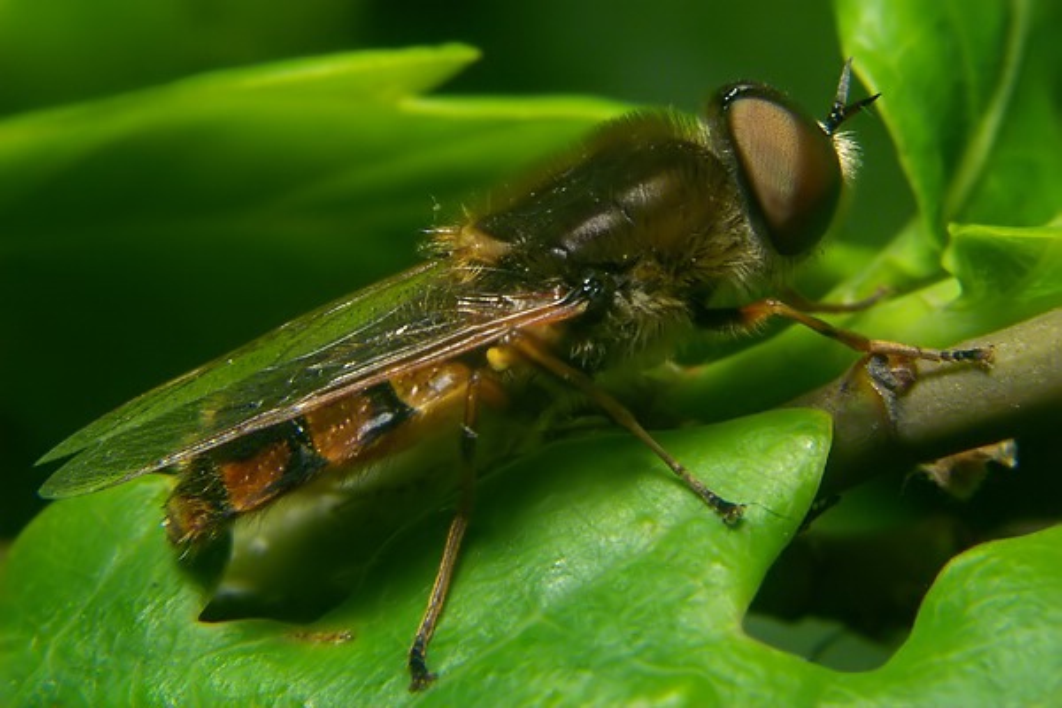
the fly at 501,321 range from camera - 3.1 cm
